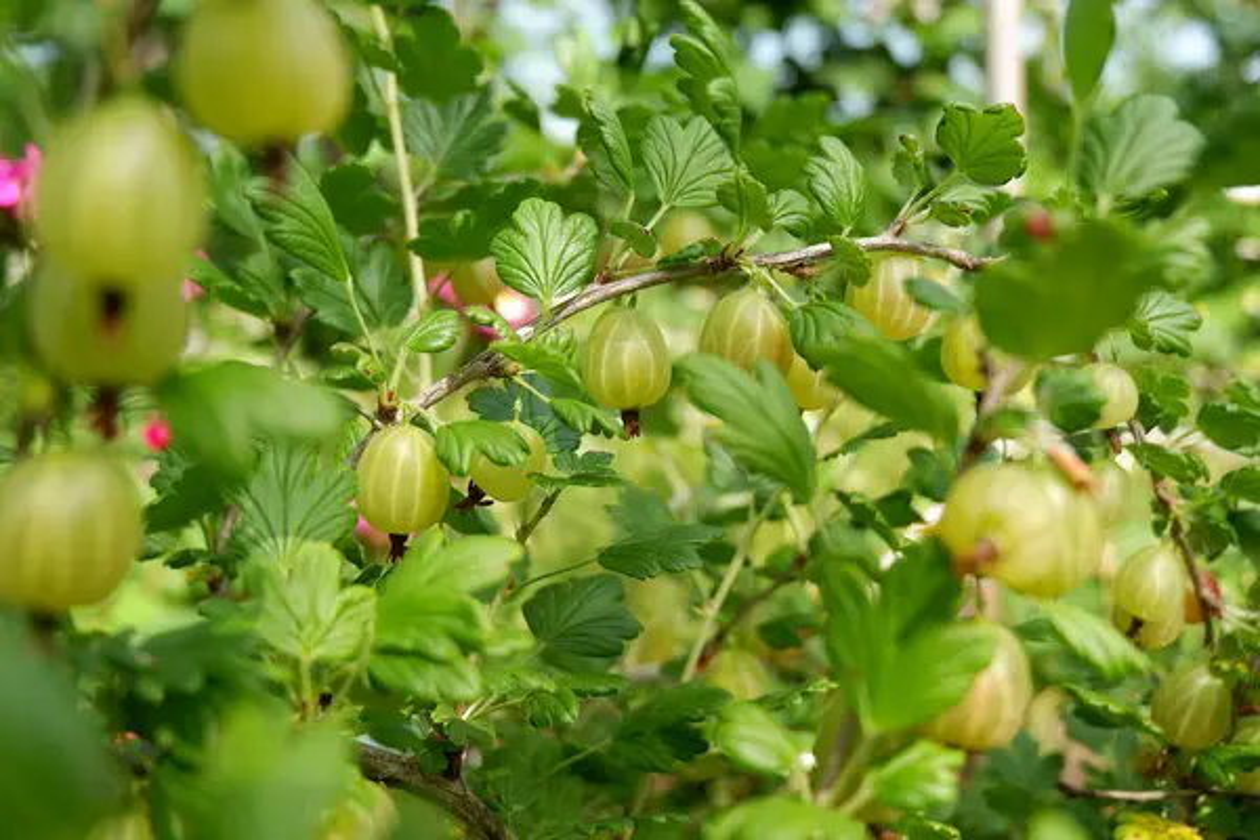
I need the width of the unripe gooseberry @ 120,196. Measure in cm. 1.8 centimetres
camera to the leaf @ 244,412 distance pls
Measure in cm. 22.3 centimetres
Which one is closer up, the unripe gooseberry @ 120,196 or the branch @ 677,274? the unripe gooseberry
